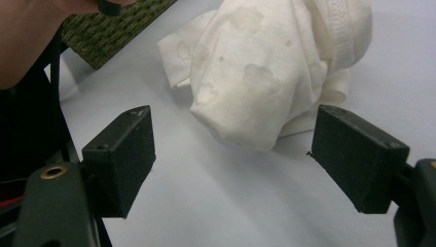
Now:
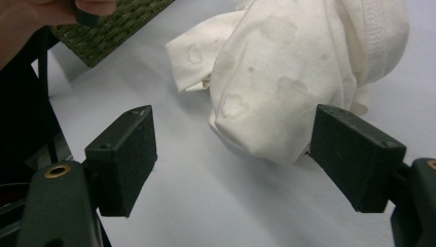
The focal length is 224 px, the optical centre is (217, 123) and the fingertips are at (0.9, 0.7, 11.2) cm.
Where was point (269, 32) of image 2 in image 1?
[238, 22]
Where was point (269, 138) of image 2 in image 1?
[239, 123]
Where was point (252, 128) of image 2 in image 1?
[221, 113]
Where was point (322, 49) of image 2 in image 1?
[286, 36]
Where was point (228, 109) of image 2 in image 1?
[201, 97]
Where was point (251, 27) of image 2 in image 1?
[222, 19]
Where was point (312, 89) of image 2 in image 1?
[277, 74]
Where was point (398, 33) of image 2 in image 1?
[361, 17]
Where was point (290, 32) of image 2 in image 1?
[257, 21]
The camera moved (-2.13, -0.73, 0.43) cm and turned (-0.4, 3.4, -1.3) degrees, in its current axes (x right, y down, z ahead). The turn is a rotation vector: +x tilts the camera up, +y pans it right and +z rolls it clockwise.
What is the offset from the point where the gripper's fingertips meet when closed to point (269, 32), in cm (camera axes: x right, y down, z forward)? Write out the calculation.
Same point in image 1: (238, 22)
Lens distortion: small
Corrected for the turn = (238, 22) rotated by (0.4, -3.4, 1.3) degrees = (227, 21)
Parallax in x = 227 - 269 = -42 px
Pixels from centre = 227 - 217 = 10 px
Depth = (focal length · move right - pixels from centre · move ahead) / parallax = (224 · (-2.13) - 10 · 0.43) / (-42) = (-477.12 - 4.3) / (-42) = -481.42 / (-42) = 11.5 cm
Right of the camera = (x - centre x) · depth / focal length = (269 - 217) · 11.5 / 224 = 2.7 cm
Down from the camera = (y - centre y) · depth / focal length = (32 - 123) · 11.5 / 224 = -4.7 cm
From the fingertips = (right, down, depth) - fingertips = (2.7, -4.7, 11.5) - (0.9, 0.7, 11.2) = (1.8, -5.4, 0.3) cm
Between the fingers? no
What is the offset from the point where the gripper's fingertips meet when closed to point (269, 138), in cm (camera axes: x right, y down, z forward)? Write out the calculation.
Same point in image 1: (239, 123)
Lens distortion: small
Corrected for the turn = (239, 123) rotated by (0.4, -3.4, 1.3) degrees = (226, 122)
Parallax in x = 226 - 269 = -43 px
Pixels from centre = 226 - 217 = 9 px
Depth = (focal length · move right - pixels from centre · move ahead) / parallax = (224 · (-2.13) - 9 · 0.43) / (-43) = (-477.12 - 3.87) / (-43) = -480.99 / (-43) = 11.2 cm
Right of the camera = (x - centre x) · depth / focal length = (269 - 217) · 11.2 / 224 = 2.6 cm
Down from the camera = (y - centre y) · depth / focal length = (138 - 123) · 11.2 / 224 = 0.8 cm
From the fingertips = (right, down, depth) - fingertips = (2.6, 0.8, 11.2) - (0.9, 0.7, 11.2) = (1.7, 0.1, 0.0) cm
Between the fingers? yes
